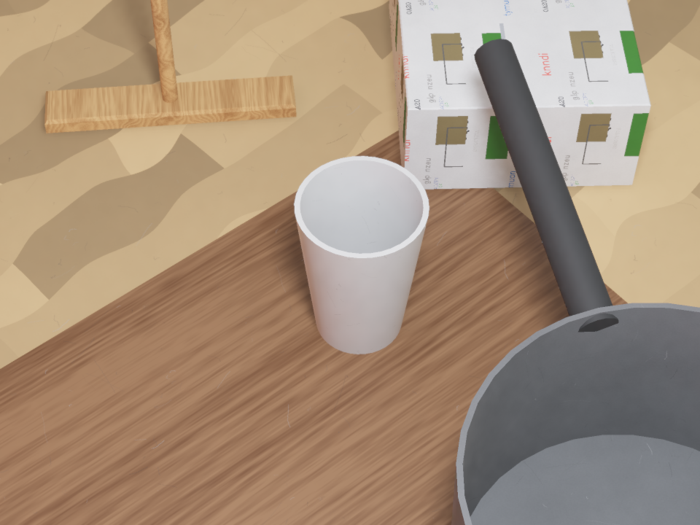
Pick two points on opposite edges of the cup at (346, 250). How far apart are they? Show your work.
Physical size ≈ 6.4 cm
Edges: (301, 240), (415, 267)
Apparent size = √((415 − 301)² + (267 − 240)²) = 117 px
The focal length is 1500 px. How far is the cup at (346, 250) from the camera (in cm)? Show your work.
Distance from the camera = focal length × physical size ÷ apparent size = 1500 × 6.4 ÷ 117 = 82.1 cm
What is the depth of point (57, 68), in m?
0.999
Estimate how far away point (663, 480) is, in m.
0.801
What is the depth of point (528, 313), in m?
0.874
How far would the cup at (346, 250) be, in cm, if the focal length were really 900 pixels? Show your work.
Distance from the camera = focal length × physical size ÷ apparent size = 900 × 6.4 ÷ 117 = 49.2 cm
